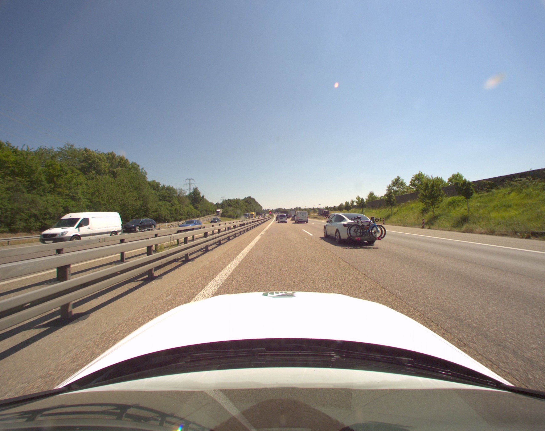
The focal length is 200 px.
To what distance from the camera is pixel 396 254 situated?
774cm

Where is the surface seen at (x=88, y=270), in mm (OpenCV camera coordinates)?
(-5784, 1715, 6277)

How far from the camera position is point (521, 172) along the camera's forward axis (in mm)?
21393

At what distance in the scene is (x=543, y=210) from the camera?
15.3 metres

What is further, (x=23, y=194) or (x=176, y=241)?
(x=23, y=194)

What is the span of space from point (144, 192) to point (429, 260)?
5969cm

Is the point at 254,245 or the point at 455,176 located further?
the point at 455,176

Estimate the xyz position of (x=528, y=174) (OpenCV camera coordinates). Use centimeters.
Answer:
(2557, -397, 2072)

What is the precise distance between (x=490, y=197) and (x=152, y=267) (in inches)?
1243

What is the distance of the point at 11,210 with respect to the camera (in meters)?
24.2

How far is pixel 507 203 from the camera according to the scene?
62.5 ft

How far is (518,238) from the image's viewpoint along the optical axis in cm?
1203

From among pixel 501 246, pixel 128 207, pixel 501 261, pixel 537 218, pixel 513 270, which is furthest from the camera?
pixel 128 207

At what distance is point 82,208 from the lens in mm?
34261

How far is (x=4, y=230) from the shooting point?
23772mm

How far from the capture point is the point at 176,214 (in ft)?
258

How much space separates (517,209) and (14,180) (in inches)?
2219

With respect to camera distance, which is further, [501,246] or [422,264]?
[501,246]

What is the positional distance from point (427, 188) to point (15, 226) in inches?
2031

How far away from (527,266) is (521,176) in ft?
81.6

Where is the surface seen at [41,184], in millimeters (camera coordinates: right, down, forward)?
(-34226, -4312, 29695)

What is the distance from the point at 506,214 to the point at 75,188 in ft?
188

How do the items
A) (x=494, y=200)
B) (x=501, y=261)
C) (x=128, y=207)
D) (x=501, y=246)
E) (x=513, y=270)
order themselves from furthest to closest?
(x=128, y=207), (x=494, y=200), (x=501, y=246), (x=501, y=261), (x=513, y=270)
